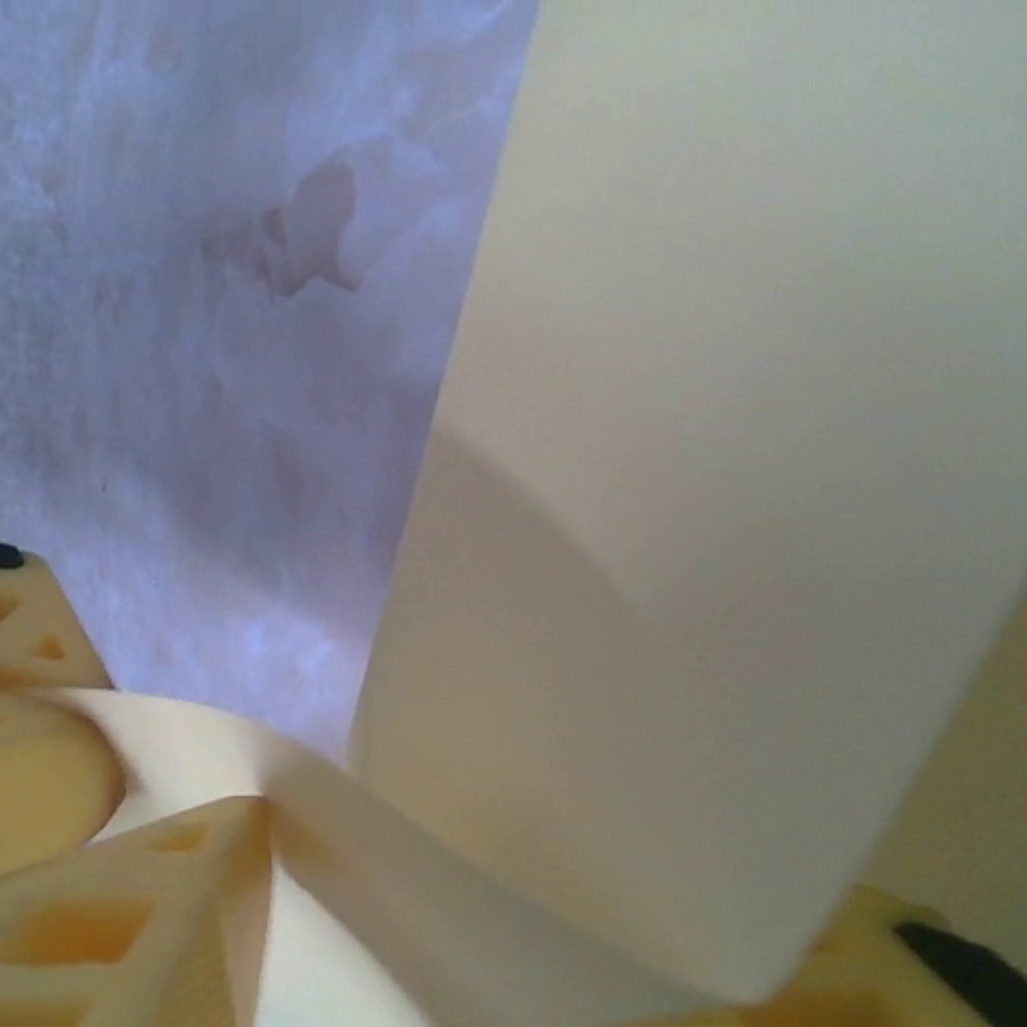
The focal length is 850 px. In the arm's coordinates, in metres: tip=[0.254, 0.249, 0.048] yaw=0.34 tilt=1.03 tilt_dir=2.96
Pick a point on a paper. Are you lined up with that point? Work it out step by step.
Paper: pixel (760, 454)
Spot straight below the gripper: (412, 840)
Gap right in the image ≈ 0.019 m
Gap up in the image ≈ 0.043 m
Image right, in the arm's axes = (cos(yaw), sin(yaw)) = (cos(0.34), sin(0.34)) = (0.943, 0.333)
Image up, in the arm's axes = (-sin(yaw), cos(yaw)) = (-0.333, 0.943)
Move = gap right · image right + gap up · image up = 0.019 · (0.943, 0.333) + 0.043 · (-0.333, 0.943) = (0.004, 0.047) m
Target = tip + move = (0.254, 0.249) + (0.004, 0.047) = (0.258, 0.296) m
Distance to move = √(0.004² + 0.047²) = 0.047 m
Lined up (within 0.02 m)? 0.047 ≥ 0.02, so no
